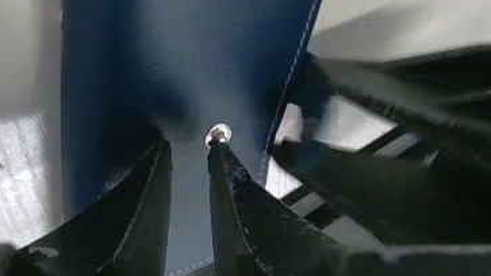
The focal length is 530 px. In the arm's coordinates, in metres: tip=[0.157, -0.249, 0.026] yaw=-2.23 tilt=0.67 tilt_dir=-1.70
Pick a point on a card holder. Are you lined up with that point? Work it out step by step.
Card holder: at (187, 29)
Where the gripper would land if lowered vertically: (173, 142)
Offset right in the picture ≈ 0.003 m
Offset up in the picture ≈ 0.037 m
Picture right, in the arm's axes = (cos(yaw), sin(yaw)) = (cos(-2.23), sin(-2.23)) = (-0.612, -0.790)
Picture up, in the arm's axes = (-sin(yaw), cos(yaw)) = (0.790, -0.612)
Move = offset right * picture right + offset up * picture up = 0.003 * (-0.612, -0.790) + 0.037 * (0.790, -0.612) = (0.027, -0.025) m
Target = tip + move = (0.157, -0.249) + (0.027, -0.025) = (0.184, -0.274) m
Length of the move = sqrt(0.027^2 + (-0.025)^2) = 0.037 m
Lined up (within 0.02 m)? 0.037 >= 0.02, so no
